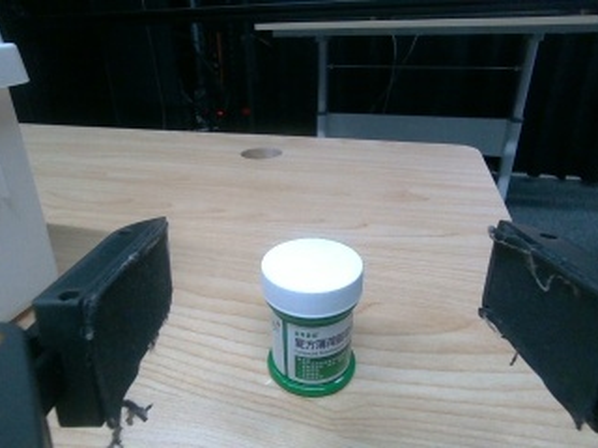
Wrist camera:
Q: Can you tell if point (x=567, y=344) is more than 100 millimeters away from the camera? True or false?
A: False.
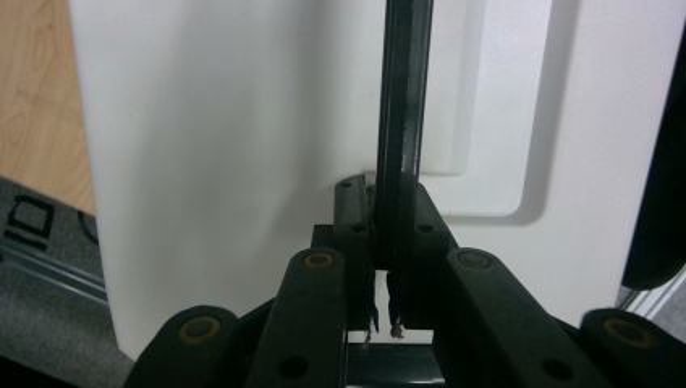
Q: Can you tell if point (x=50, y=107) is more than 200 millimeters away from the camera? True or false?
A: True.
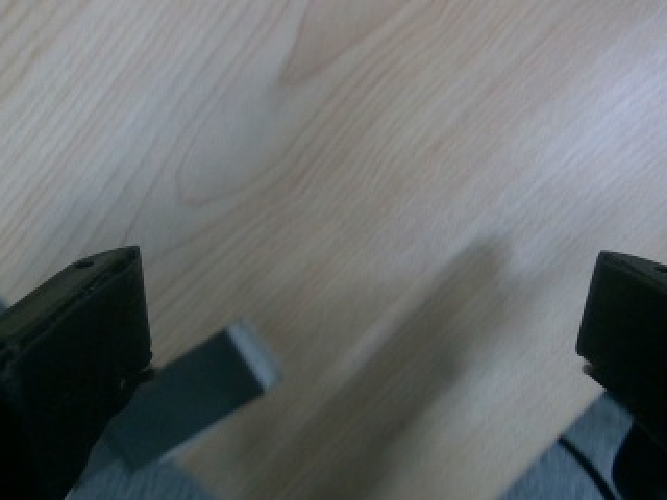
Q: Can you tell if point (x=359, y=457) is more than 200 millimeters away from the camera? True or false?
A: False.
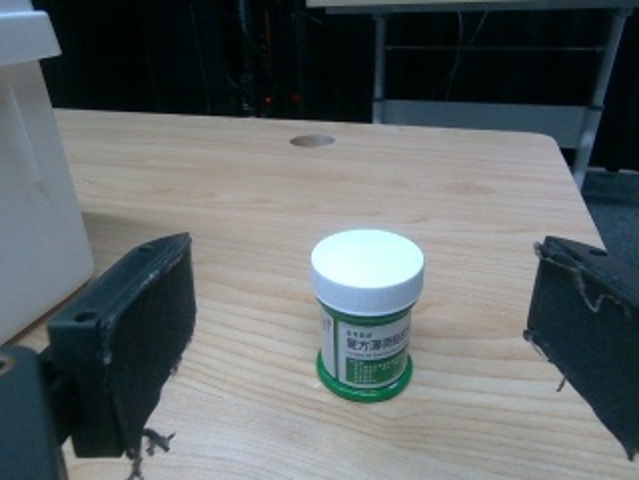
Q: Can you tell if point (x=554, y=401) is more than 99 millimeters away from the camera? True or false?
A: True.
